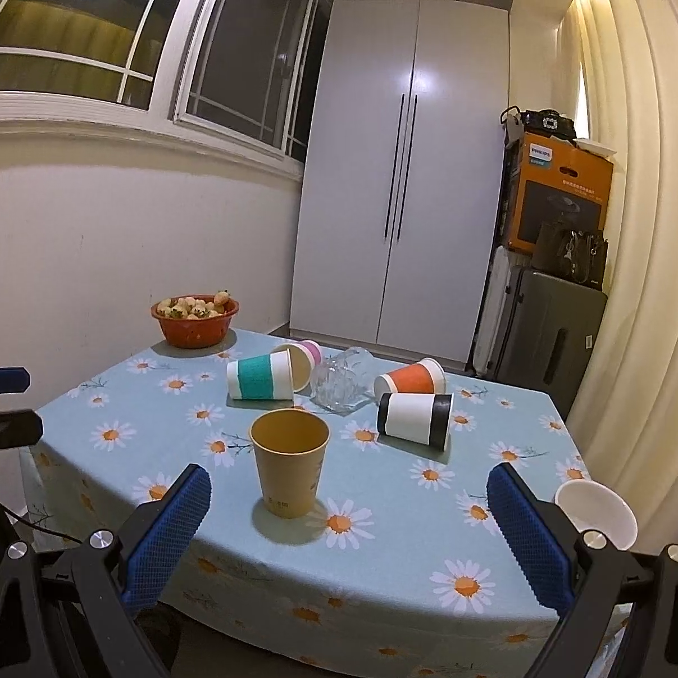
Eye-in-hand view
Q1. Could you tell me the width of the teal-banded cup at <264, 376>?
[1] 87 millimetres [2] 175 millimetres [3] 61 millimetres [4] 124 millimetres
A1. 3

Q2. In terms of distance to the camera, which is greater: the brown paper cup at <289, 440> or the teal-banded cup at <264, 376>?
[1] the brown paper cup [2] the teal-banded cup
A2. 2

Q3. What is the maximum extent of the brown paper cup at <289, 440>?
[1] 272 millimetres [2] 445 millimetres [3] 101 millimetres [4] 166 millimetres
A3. 3

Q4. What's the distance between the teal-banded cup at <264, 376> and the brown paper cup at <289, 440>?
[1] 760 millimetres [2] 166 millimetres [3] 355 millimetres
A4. 2

